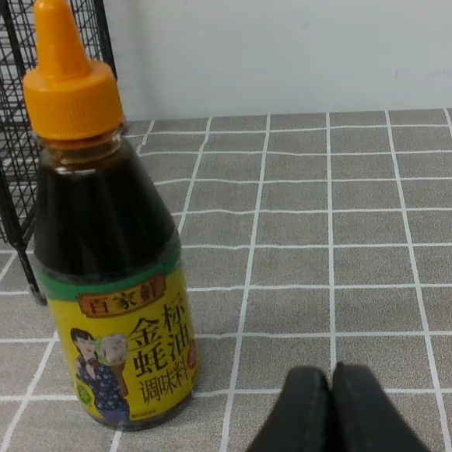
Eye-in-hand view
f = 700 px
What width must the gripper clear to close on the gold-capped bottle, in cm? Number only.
4.8

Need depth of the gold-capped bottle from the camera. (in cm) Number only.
26.5

